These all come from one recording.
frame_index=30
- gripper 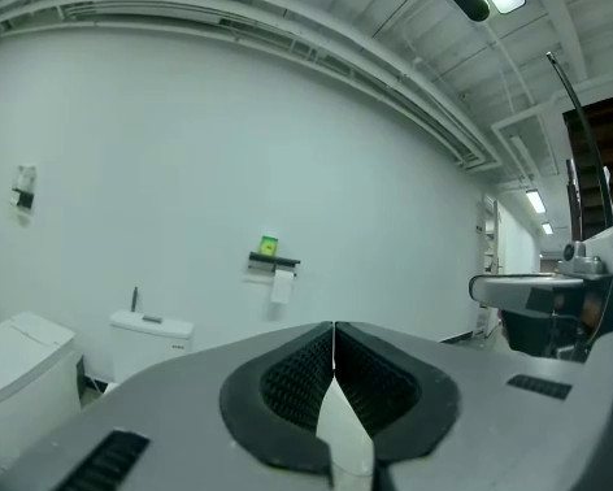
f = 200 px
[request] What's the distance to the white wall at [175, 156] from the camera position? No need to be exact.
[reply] approx. 3 ft
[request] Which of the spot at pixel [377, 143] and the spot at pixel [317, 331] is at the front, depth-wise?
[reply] the spot at pixel [317, 331]
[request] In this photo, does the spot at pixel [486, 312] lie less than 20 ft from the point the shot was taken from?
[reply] yes
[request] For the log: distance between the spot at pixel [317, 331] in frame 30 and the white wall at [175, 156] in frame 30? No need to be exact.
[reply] approx. 4 ft
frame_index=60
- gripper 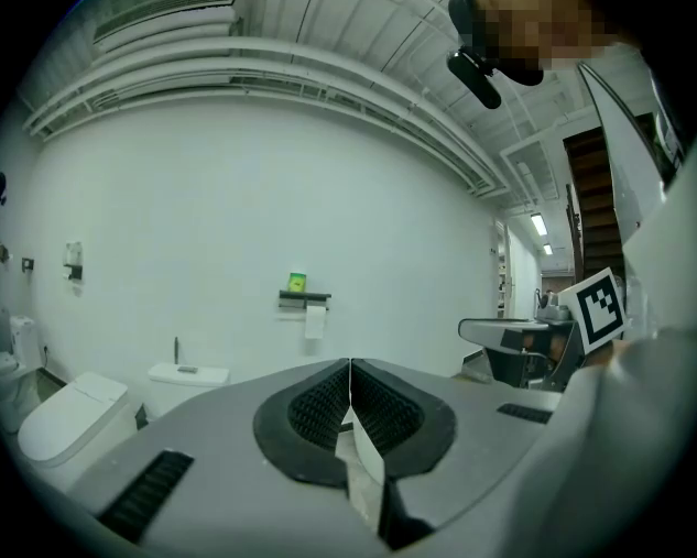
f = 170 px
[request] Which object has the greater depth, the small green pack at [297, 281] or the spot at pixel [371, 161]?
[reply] the spot at pixel [371, 161]
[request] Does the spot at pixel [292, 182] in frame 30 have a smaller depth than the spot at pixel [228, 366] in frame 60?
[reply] no
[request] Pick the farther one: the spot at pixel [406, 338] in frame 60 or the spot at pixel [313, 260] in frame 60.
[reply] the spot at pixel [406, 338] in frame 60
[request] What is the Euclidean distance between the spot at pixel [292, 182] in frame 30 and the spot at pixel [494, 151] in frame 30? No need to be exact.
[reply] approx. 8 ft
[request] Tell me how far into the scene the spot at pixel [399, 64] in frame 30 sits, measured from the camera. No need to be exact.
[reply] approx. 3 ft
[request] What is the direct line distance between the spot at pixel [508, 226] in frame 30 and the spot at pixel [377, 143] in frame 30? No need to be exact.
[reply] approx. 10 ft
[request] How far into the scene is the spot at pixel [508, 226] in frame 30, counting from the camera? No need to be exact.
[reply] approx. 8 ft
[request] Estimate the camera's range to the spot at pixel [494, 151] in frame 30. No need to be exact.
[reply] approx. 5 ft
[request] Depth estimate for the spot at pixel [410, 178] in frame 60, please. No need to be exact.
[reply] approx. 5 ft
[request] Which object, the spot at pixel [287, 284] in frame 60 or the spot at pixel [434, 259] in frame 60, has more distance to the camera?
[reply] the spot at pixel [434, 259] in frame 60
